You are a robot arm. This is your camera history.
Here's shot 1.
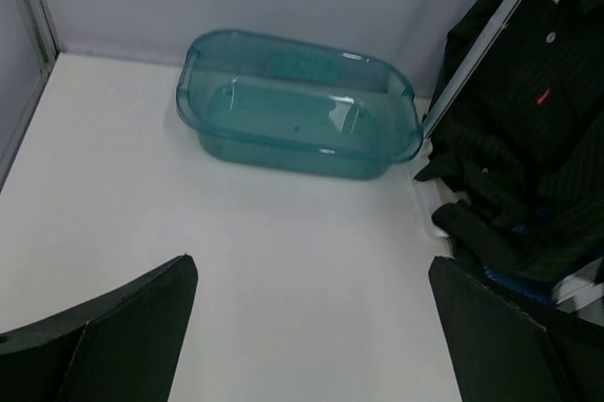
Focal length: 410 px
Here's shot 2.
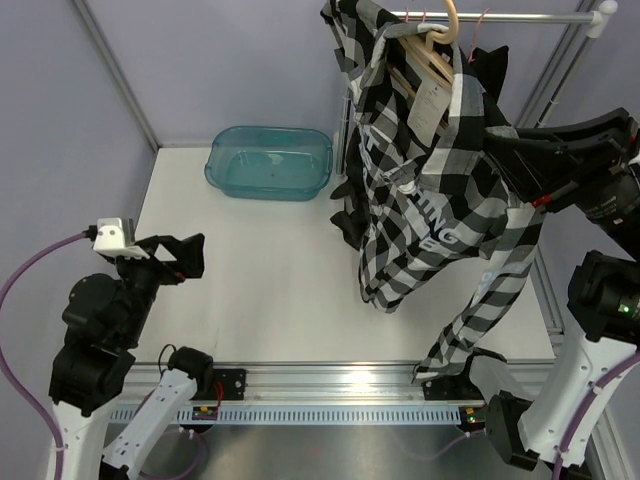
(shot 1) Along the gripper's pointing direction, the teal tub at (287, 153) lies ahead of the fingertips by 14.0 inches.
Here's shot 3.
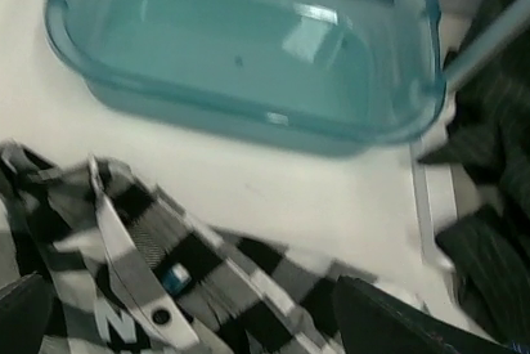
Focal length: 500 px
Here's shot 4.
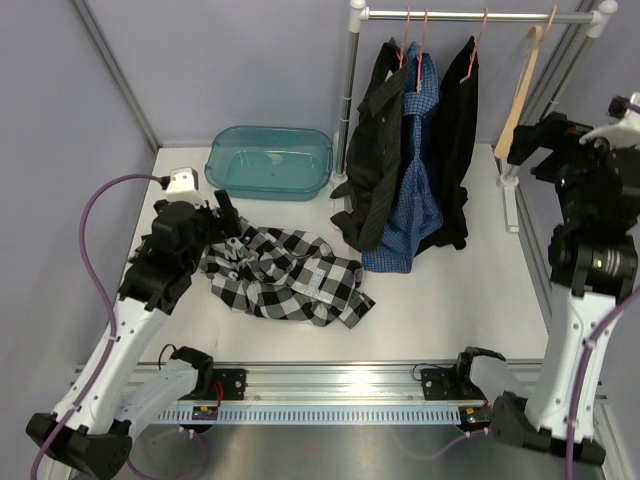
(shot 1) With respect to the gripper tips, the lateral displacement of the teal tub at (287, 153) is 1.8 inches to the left.
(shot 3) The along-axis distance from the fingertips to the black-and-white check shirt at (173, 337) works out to 2.6 inches.
